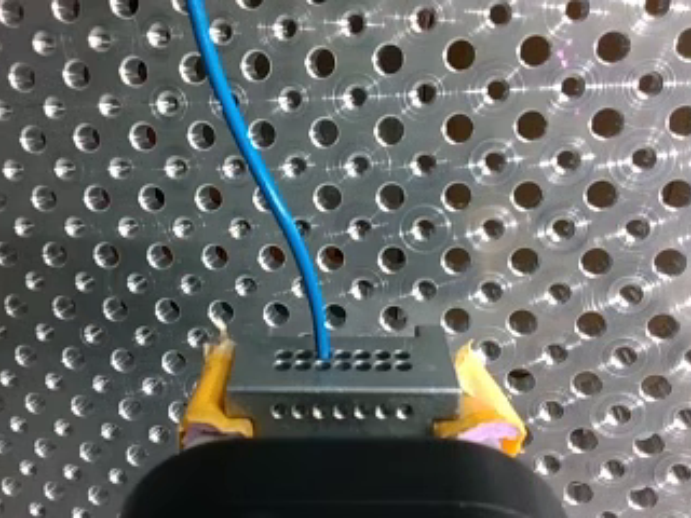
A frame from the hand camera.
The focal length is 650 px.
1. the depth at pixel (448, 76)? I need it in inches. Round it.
7 in.
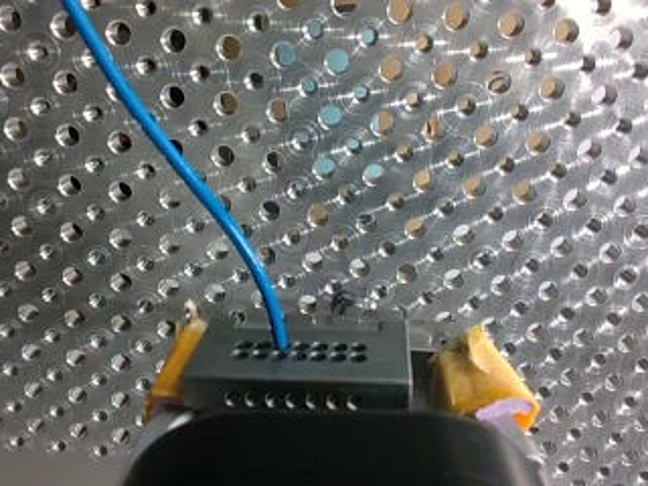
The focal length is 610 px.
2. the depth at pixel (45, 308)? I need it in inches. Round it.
10 in.
